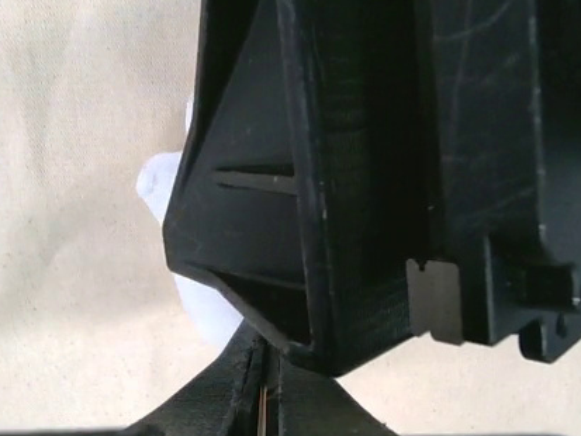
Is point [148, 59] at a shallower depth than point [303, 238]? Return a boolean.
False
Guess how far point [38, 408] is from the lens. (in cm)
~20.4 cm
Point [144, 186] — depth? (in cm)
~16.7 cm
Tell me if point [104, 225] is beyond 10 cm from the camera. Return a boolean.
True
